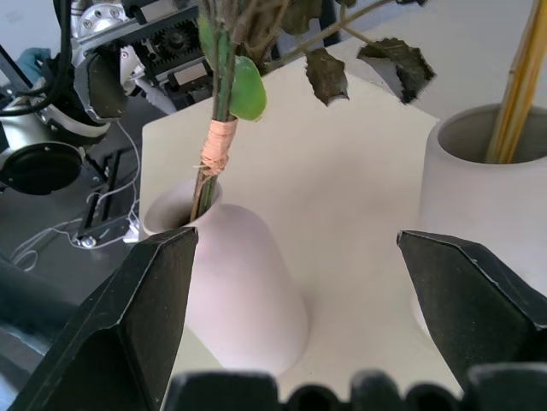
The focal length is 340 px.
### Quick one: depth of the spot at (429, 282)? Give it in mm.
About 88 millimeters.

### Quick one: depth of the short rounded matte white vase seen at (244, 287)? Give it in mm.
About 189 millimeters.

### Quick one: depth of the wider-mouthed white vase seen at (474, 184)? Give it in mm.
About 149 millimeters.

### Quick one: depth of the spot at (177, 343)? Give it in mm.
About 84 millimeters.

### Quick one: depth of the spot at (277, 345)? Give it in mm.
About 224 millimeters.

### Quick one: depth of the pale tabletop seen at (349, 163)? Give it in mm.
About 399 millimeters.

### Estimate how far the wider-mouthed white vase seen at (474, 184) lies from the spot at (277, 345) in the physical scene. Give it in mm.
About 153 millimeters.

### Not the pixel distance, the real one: how far is the spot at (246, 49) from the pale tabletop seen at (349, 163)? Give it in mm.
About 294 millimeters.

